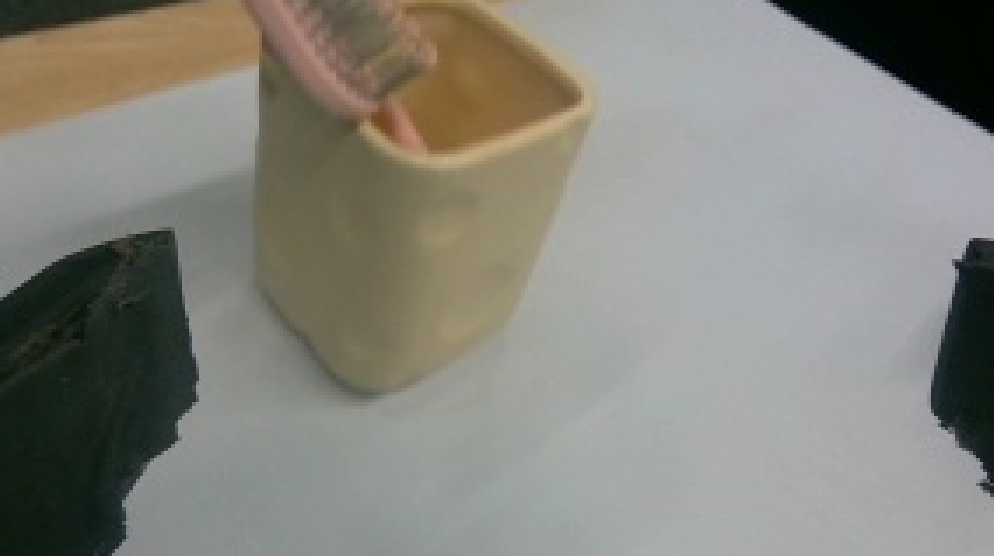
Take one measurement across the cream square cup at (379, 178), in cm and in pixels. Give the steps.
Actual size: about 9.6 cm
Opposite edges: (260, 133), (541, 241)
Size in pixels = sqrt((541 - 260)^2 + (241 - 133)^2) = 301 px
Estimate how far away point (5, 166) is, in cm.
30.0
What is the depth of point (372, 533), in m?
0.231
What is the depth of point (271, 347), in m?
0.270
